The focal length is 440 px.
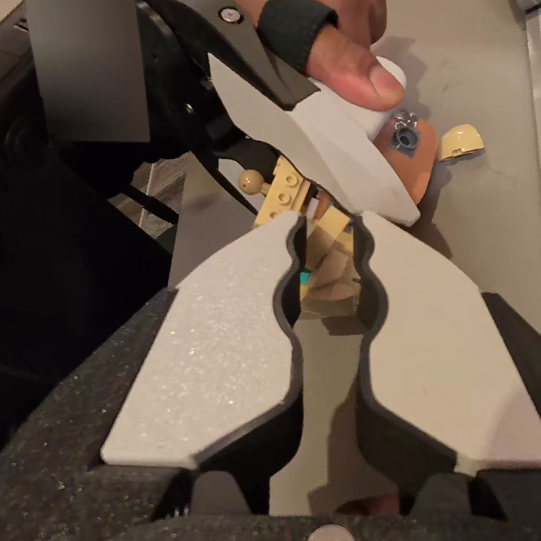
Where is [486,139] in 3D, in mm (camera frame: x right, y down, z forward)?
(103, -62, 194)

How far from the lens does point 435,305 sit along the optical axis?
0.088m

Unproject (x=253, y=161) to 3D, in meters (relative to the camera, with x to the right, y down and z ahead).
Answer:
(-0.006, -0.050, 0.199)

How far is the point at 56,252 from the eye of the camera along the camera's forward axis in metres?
0.309

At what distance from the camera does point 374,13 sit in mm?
185

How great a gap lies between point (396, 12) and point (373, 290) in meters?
0.272

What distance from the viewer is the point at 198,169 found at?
0.385 m

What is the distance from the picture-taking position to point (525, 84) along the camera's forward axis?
19.1 cm

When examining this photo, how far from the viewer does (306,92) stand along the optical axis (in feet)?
0.467

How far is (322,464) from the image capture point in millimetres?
185

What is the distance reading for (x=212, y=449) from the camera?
6.7cm

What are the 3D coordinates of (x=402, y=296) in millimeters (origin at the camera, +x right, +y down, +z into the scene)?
(29, 5, 91)

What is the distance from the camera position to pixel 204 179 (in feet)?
1.213
